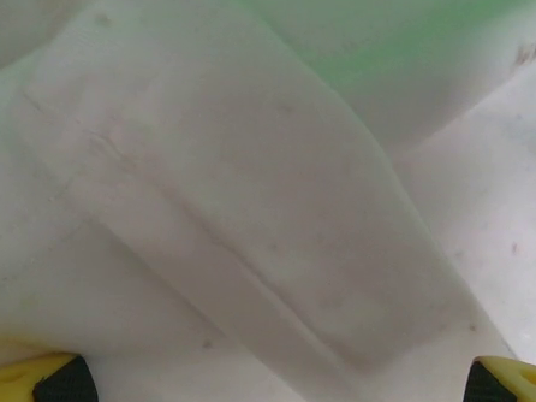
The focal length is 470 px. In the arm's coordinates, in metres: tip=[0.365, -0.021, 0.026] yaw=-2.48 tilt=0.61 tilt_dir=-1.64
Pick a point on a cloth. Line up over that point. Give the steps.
Cloth: pixel (254, 189)
Where the gripper would land: (246, 355)
Offset right in the picture: about 0.002 m
Offset up in the picture: about 0.038 m
Picture right, in the arm's axes = (cos(yaw), sin(yaw)) = (cos(-2.48), sin(-2.48)) = (-0.789, -0.614)
Picture up, in the arm's axes = (-sin(yaw), cos(yaw)) = (0.614, -0.789)
Move = offset right * picture right + offset up * picture up = 0.002 * (-0.789, -0.614) + 0.038 * (0.614, -0.789) = (0.022, -0.031) m
New position = tip + move = (0.365, -0.021) + (0.022, -0.031) = (0.387, -0.052) m
Length of the move = sqrt(0.022^2 + (-0.031)^2) = 0.038 m
Lined up to begin with (within 0.02 m)? 0.038 >= 0.02, so no
